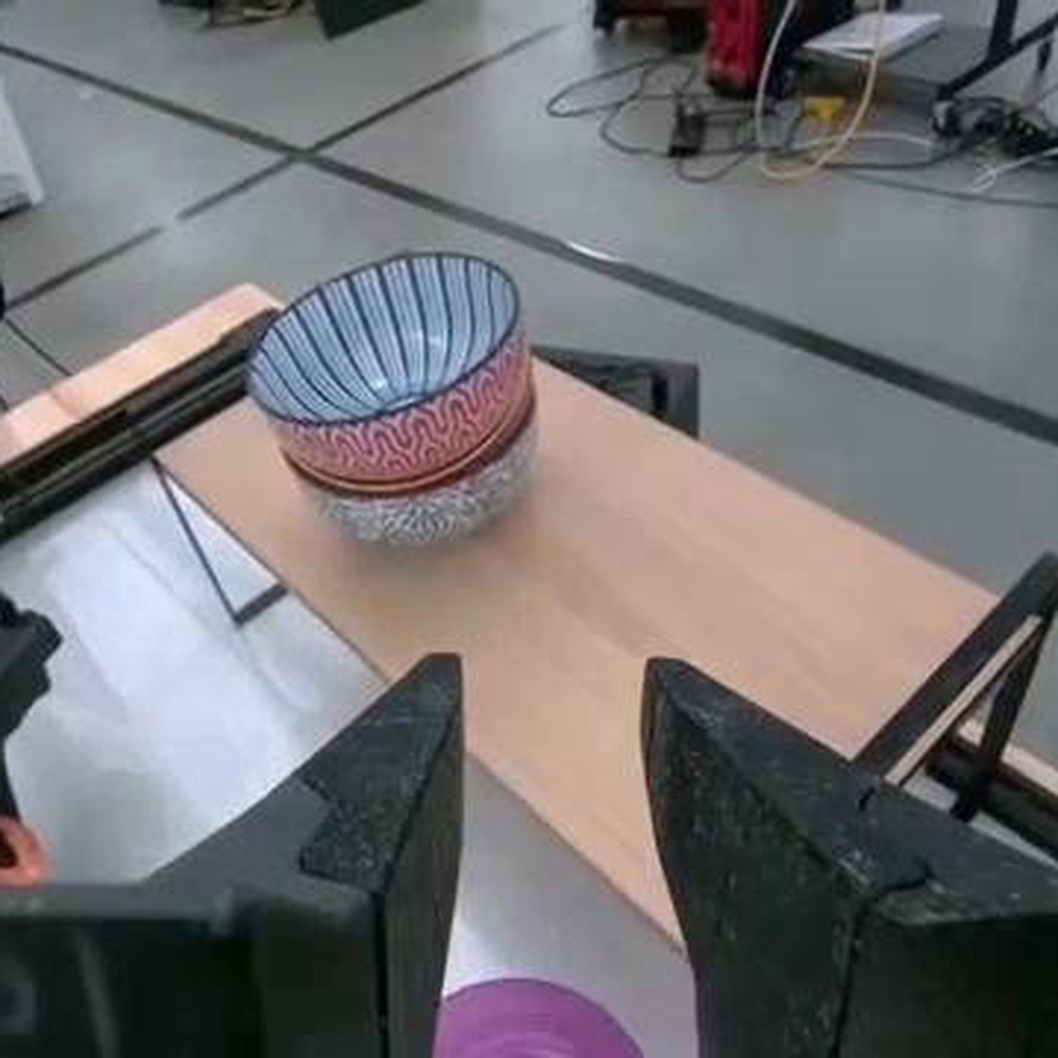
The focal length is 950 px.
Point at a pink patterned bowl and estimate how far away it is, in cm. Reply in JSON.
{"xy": [392, 362], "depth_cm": 45.5}
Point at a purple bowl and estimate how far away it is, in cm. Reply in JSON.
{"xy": [509, 1018], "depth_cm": 41.5}
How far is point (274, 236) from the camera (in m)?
2.918
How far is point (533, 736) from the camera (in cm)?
36.6
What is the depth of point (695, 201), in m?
2.672
